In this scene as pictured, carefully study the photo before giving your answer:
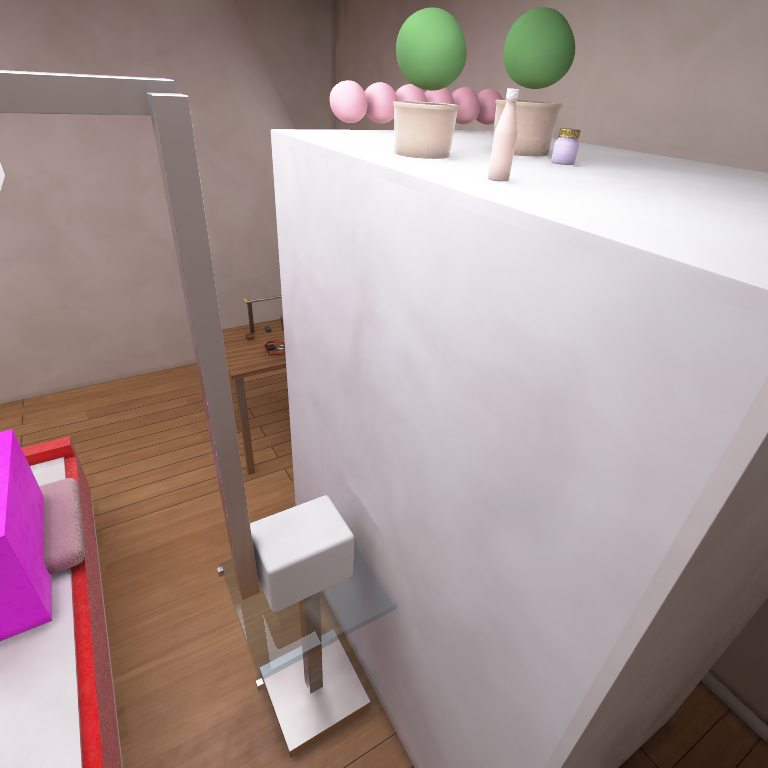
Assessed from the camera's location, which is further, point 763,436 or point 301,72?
point 301,72

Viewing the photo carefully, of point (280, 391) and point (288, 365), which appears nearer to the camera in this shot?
point (288, 365)

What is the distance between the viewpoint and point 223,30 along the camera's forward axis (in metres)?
3.25

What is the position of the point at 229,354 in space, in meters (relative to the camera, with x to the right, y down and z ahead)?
(-0.939, -0.179, 2.907)

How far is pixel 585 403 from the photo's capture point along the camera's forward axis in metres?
0.74

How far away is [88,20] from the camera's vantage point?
2.89m

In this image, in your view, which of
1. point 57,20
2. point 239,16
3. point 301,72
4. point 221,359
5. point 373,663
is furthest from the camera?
point 301,72

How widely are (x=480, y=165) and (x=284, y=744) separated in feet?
7.23

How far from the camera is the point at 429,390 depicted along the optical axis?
1.12 metres

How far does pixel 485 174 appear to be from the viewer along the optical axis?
3.400 feet

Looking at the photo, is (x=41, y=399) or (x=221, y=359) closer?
(x=221, y=359)

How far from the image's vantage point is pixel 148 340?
4014 millimetres

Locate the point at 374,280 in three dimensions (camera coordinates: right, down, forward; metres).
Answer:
(-0.024, -0.265, 1.224)

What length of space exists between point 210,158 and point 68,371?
2014 millimetres

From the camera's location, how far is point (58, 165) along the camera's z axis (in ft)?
10.35

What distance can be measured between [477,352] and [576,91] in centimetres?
176.7

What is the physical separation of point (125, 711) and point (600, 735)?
188.3cm

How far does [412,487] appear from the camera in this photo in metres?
1.32

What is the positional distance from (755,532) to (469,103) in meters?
1.75

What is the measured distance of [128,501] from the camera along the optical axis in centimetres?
292.8

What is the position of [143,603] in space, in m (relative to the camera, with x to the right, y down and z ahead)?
(-1.198, 1.093, 2.381)

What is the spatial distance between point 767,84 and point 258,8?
3.19 m

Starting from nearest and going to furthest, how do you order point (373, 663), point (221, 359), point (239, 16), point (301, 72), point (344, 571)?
point (221, 359)
point (344, 571)
point (373, 663)
point (239, 16)
point (301, 72)
